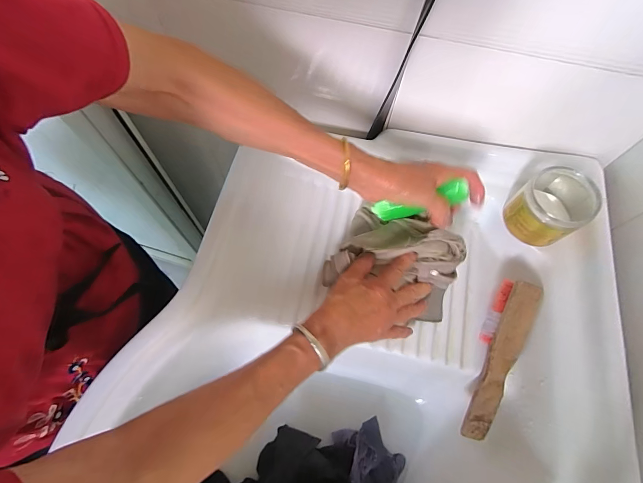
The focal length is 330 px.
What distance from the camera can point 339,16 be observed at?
1.265 ft

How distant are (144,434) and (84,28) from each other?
0.956ft

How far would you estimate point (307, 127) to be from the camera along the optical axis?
341 mm

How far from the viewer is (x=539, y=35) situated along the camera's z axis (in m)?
0.352

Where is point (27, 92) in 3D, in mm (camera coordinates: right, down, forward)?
(-185, -94, 207)

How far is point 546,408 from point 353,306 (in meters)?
0.266

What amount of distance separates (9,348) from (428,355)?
425 millimetres

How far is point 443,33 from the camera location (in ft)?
1.219

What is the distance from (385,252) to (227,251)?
21.0 cm

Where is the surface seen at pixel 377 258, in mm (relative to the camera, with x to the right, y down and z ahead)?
(72, 22, 425)

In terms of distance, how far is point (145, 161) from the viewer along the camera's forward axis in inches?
25.95

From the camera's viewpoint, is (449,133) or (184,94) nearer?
(184,94)

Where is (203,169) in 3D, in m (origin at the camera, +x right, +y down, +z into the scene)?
(-0.316, -0.194, 0.881)

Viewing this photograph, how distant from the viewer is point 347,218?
489 millimetres

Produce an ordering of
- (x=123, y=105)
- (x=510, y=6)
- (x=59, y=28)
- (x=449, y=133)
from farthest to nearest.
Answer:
(x=449, y=133), (x=510, y=6), (x=123, y=105), (x=59, y=28)

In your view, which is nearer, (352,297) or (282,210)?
(352,297)

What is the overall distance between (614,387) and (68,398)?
59.3 centimetres

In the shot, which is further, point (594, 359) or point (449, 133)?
point (449, 133)

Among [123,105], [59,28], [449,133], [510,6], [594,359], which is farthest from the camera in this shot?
[449,133]

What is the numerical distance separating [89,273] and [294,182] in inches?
11.02

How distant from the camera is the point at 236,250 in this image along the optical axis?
0.446 meters

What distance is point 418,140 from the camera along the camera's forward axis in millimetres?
493

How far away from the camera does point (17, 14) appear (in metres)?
0.190
